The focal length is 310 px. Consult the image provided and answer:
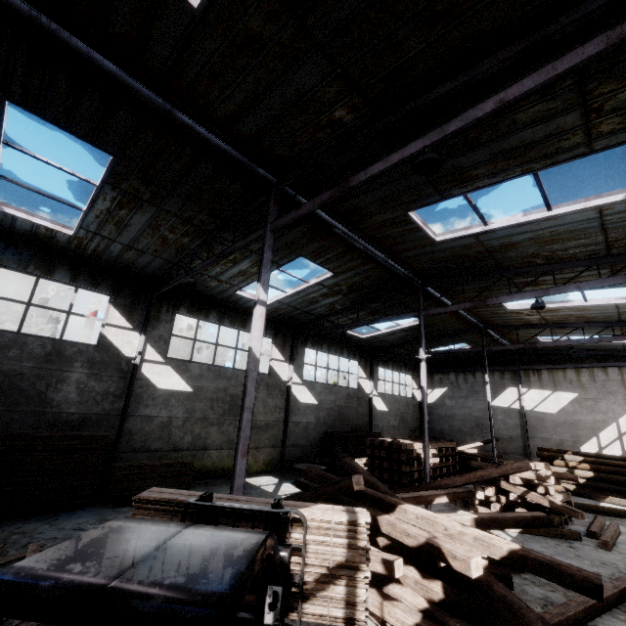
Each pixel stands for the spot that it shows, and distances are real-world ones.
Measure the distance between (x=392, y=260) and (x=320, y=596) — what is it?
405 inches

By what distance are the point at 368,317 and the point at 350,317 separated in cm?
98

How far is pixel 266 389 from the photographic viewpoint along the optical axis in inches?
651

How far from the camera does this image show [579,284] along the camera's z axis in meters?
9.59

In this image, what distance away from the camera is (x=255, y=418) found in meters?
15.8

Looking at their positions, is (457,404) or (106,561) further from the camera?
(457,404)

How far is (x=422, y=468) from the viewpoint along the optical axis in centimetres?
1466

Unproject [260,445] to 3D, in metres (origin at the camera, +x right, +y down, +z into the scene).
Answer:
(-2.63, 6.67, 15.74)

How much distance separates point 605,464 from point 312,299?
57.2ft

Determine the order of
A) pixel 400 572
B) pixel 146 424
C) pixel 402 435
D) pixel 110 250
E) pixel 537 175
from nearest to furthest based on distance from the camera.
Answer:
pixel 400 572 → pixel 537 175 → pixel 110 250 → pixel 146 424 → pixel 402 435

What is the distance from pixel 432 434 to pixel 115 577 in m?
29.3

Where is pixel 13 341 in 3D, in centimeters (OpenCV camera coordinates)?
(-950, 91, 991)

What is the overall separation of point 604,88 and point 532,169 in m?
1.81

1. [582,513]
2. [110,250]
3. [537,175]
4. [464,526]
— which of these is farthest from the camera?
[110,250]

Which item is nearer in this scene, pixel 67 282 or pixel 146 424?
pixel 67 282

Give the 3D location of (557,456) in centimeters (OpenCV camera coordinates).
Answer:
(1369, 804, 1756)

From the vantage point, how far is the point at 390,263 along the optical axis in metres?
11.8

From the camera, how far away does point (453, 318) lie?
17641mm

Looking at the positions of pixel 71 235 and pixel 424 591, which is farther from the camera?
pixel 71 235

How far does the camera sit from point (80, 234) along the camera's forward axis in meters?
10.2

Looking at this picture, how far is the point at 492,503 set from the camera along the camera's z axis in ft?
39.8

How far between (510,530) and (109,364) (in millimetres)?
14647

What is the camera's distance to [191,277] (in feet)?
34.2
